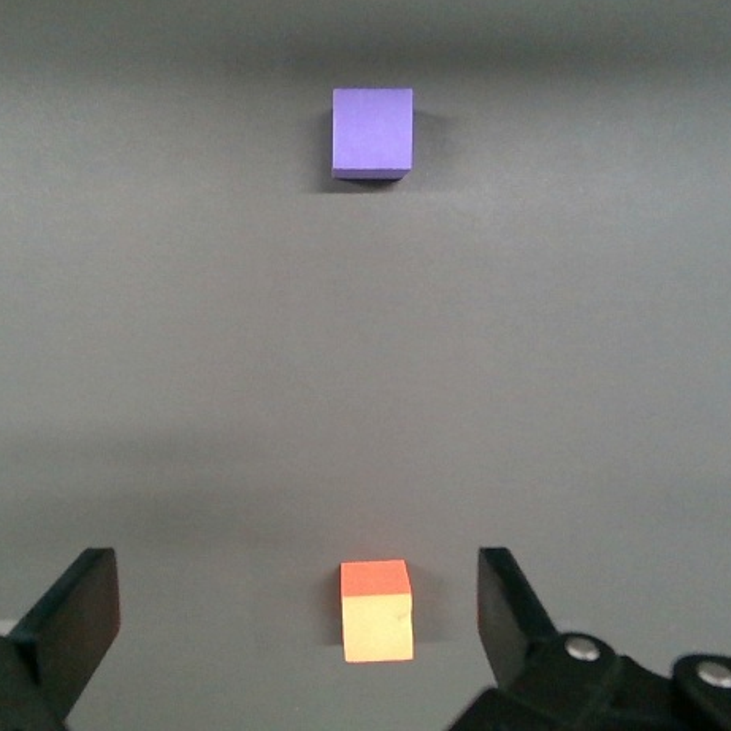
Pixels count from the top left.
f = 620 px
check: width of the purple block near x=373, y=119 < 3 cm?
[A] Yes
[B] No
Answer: B
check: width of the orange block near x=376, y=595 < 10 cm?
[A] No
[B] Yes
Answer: B
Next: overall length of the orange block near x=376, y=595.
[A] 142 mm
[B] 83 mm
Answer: B
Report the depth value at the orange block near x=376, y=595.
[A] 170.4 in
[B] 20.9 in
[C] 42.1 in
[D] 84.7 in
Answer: B
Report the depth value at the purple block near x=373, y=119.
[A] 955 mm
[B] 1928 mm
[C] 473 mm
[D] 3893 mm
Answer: C
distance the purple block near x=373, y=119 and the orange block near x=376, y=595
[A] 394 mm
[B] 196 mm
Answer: A
